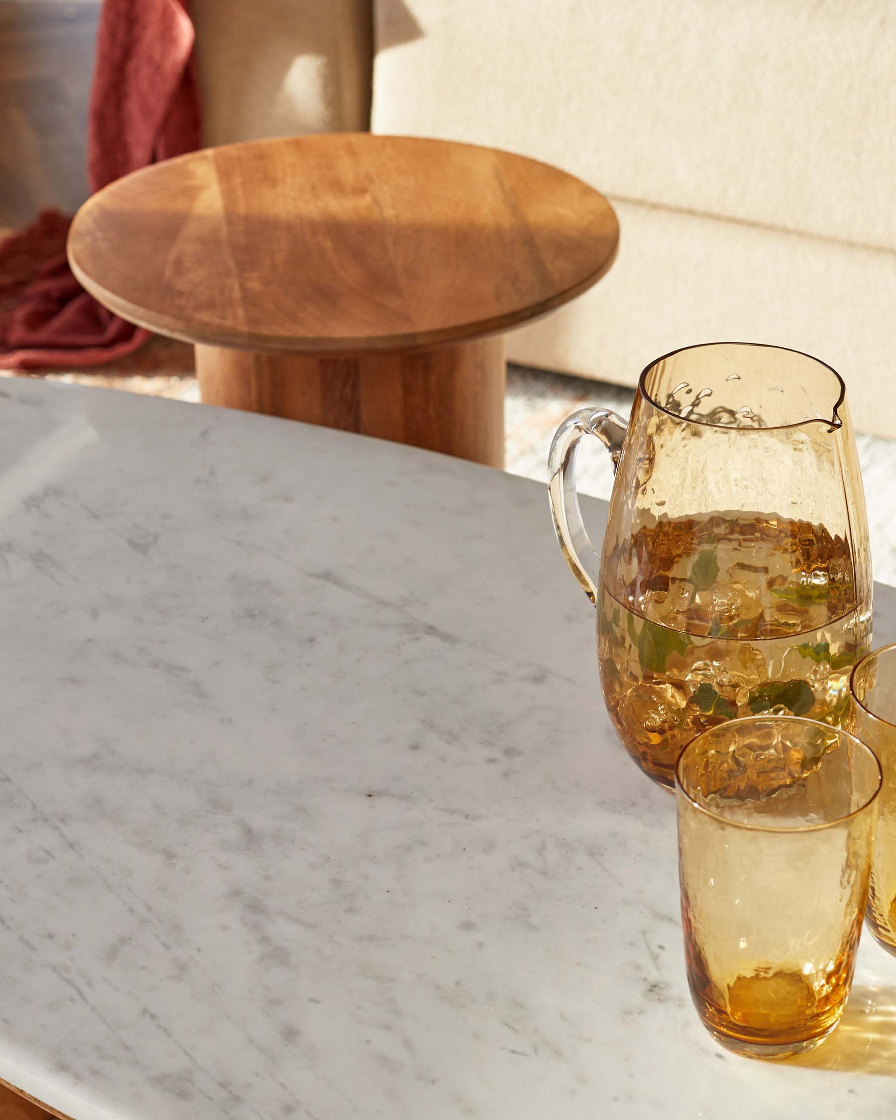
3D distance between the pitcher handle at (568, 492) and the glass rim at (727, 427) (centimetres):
14
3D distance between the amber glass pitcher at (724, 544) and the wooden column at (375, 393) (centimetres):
108
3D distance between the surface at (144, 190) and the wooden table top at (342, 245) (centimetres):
28
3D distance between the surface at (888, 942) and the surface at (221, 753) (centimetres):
36
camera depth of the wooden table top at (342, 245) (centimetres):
196
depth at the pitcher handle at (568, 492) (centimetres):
103
